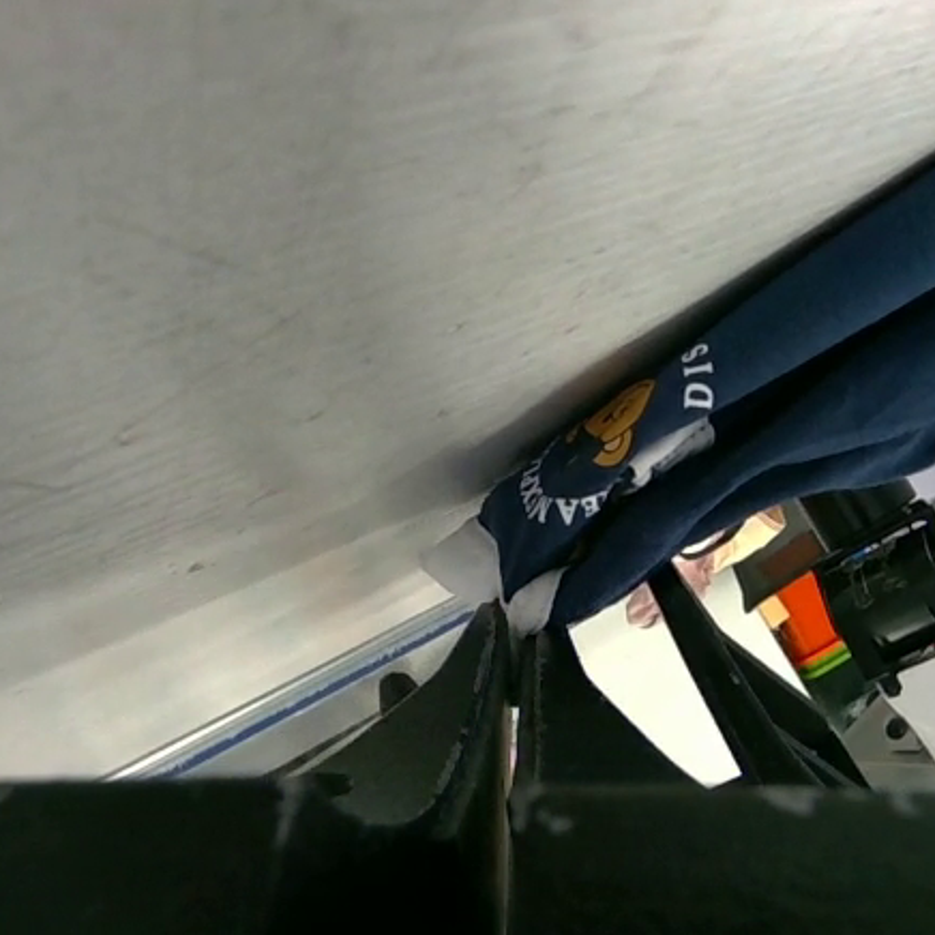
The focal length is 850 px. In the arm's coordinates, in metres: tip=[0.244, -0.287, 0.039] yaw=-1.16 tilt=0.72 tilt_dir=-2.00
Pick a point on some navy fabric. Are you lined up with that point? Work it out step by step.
Navy fabric: pixel (839, 361)
Going straight down, the gripper lands at: (492, 557)
Gap right in the image ≈ 0.069 m
Gap up in the image ≈ 0.009 m
Image right, in the arm's axes = (cos(yaw), sin(yaw)) = (cos(-1.16), sin(-1.16)) = (0.399, -0.917)
Image up, in the arm's axes = (-sin(yaw), cos(yaw)) = (0.917, 0.399)
Move = gap right × image right + gap up × image up = 0.069 × (0.399, -0.917) + 0.009 × (0.917, 0.399) = (0.036, -0.060) m
Target = tip + move = (0.244, -0.287) + (0.036, -0.060) = (0.280, -0.347) m
Length of the move = √(0.036² + (-0.060)²) = 0.070 m
Lined up (within 0.02 m)? 0.070 ≥ 0.02, so no
